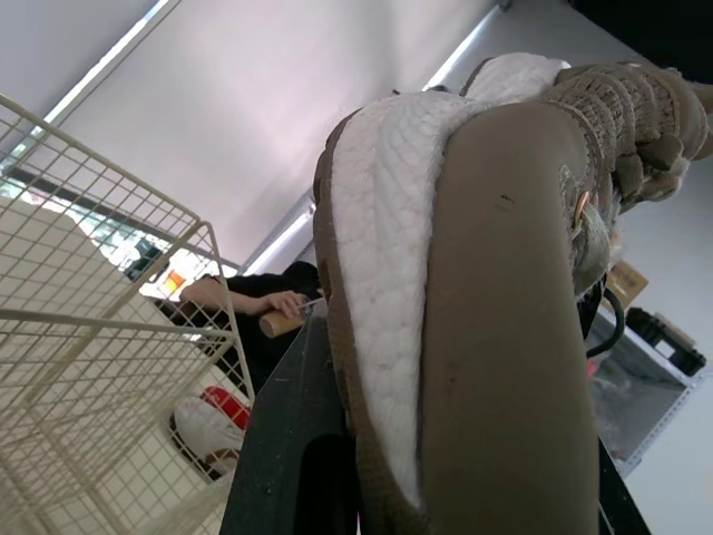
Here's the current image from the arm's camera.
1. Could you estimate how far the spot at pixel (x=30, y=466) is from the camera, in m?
~0.326 m
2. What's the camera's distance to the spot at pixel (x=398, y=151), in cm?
~7.8 cm
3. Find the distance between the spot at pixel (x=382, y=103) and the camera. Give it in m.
~0.093 m
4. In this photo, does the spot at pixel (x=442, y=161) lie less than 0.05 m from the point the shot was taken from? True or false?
false
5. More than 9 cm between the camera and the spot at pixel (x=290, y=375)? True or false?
false
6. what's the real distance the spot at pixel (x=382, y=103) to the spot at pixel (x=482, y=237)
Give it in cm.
~4.3 cm
